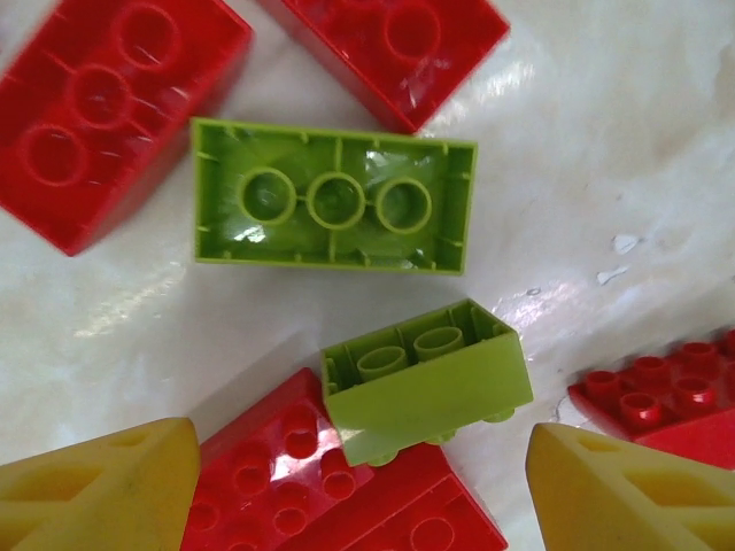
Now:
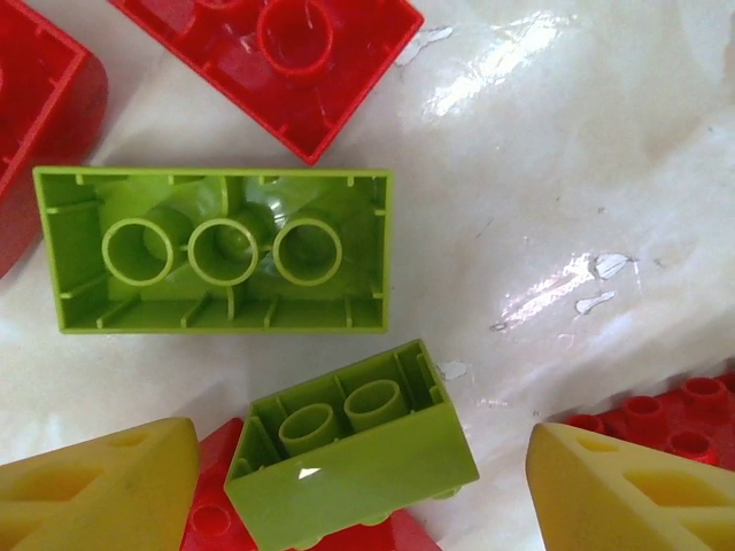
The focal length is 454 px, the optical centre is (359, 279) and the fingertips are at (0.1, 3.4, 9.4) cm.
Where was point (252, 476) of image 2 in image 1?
[346, 392]
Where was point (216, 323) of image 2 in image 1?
[323, 261]
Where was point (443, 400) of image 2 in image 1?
[507, 331]
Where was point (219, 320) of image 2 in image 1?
[324, 260]
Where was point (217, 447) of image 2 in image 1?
[300, 386]
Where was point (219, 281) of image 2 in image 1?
[331, 225]
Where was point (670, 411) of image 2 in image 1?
[672, 367]
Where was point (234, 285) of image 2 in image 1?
[342, 230]
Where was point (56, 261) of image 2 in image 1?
[200, 199]
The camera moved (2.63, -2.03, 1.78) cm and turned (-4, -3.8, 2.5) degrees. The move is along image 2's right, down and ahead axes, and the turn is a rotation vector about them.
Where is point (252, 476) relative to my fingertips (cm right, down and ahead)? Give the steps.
Same point in image 1: (346, 392)
Lens distortion: small
Without the rotation = (346, 392) rotated by (4, 3.8, -2.5) degrees = (380, 359)
Shift in x = 380 - 252 = 128 px
Pixels from centre = 380 - 359 = 21 px
Depth = (focal length * move right - pixels from centre * move ahead) / shift = (454 * 2.63 - 21 * 1.78) / 128 = (1194.02 - 37.38) / 128 = 1156.64 / 128 = 9.0 cm
Right of the camera = (x - centre x) * depth / focal length = (252 - 359) * 9.0 / 454 = -2.1 cm
Down from the camera = (y - centre y) * depth / focal length = (476 - 279) * 9.0 / 454 = 3.9 cm
Offset = (right, down, depth) - fingertips = (-2.1, 3.9, 9.0) - (0.1, 3.4, 9.4) = (-2.2, 0.5, -0.4) cm
Is that point where the fingertips would close? maybe
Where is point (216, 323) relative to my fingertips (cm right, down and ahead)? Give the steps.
Same point in image 1: (323, 261)
Lens distortion: small
Without the rotation = (323, 261) rotated by (4, 3.8, -2.5) degrees = (352, 230)
Shift in x = 352 - 216 = 136 px
Pixels from centre = 352 - 359 = -7 px
Depth = (focal length * move right - pixels from centre * move ahead) / shift = (454 * 2.63 - (-7) * 1.78) / 136 = (1194.02 - (-12.46)) / 136 = 1206.48 / 136 = 8.9 cm
Right of the camera = (x - centre x) * depth / focal length = (216 - 359) * 8.9 / 454 = -2.8 cm
Down from the camera = (y - centre y) * depth / focal length = (323 - 279) * 8.9 / 454 = 0.9 cm
Offset = (right, down, depth) - fingertips = (-2.8, 0.9, 8.9) - (0.1, 3.4, 9.4) = (-2.9, -2.5, -0.5) cm
Is that point where the fingertips would close? no
